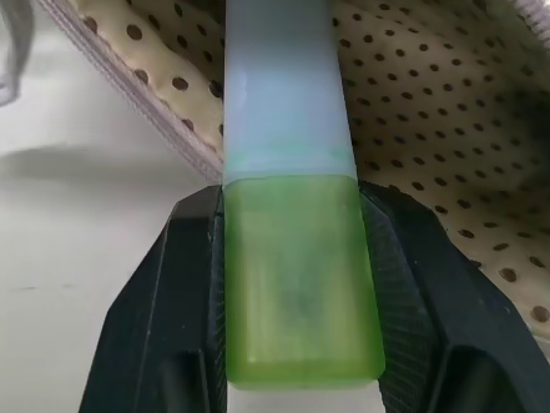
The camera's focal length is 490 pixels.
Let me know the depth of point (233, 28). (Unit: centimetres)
Approximately 9.9 cm.
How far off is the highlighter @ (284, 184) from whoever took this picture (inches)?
Approximately 3.3 in.
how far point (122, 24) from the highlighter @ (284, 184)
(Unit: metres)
Approximately 0.046 m.
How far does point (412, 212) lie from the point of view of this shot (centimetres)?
Approximately 8.1 cm.
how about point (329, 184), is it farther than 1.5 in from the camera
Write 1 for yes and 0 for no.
1
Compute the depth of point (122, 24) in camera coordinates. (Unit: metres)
Approximately 0.094 m.
